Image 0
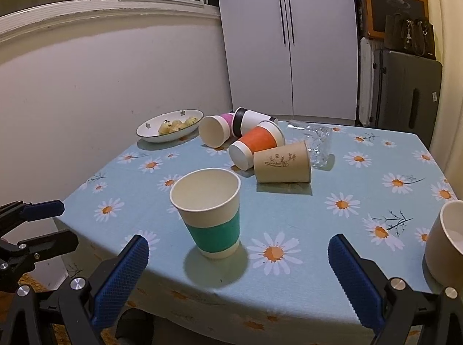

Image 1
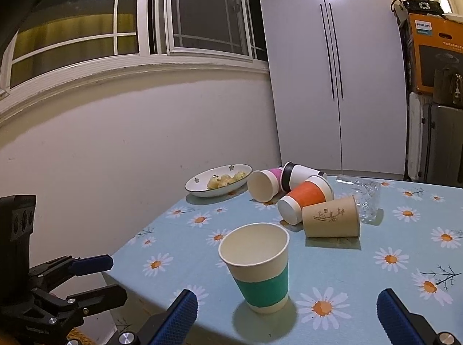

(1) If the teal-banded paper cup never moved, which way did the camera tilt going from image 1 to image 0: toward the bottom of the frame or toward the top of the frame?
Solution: toward the bottom of the frame
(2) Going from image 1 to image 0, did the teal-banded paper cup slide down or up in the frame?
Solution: up
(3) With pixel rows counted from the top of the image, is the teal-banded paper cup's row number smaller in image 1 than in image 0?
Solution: no
